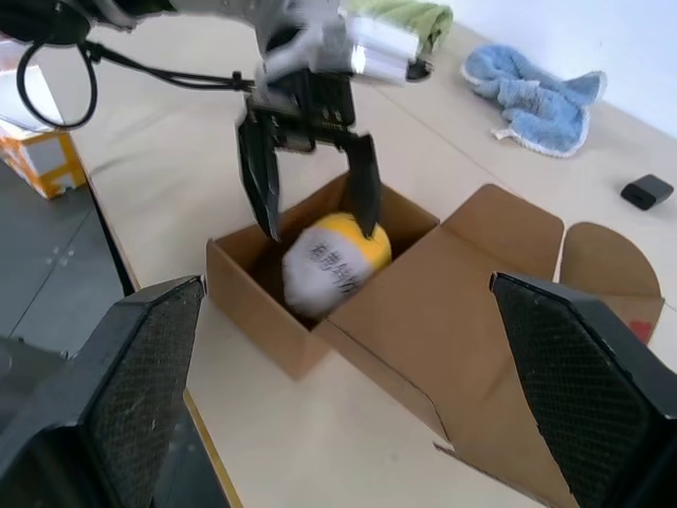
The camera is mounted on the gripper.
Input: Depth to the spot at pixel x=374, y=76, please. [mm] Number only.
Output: 190
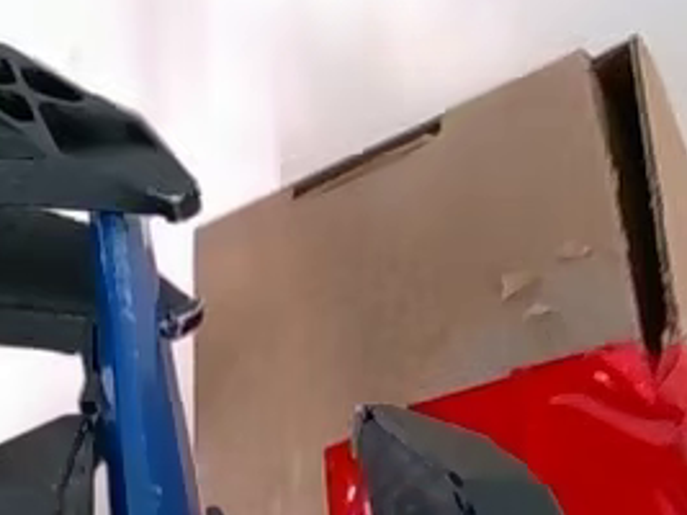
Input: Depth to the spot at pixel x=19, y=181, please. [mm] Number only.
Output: 129
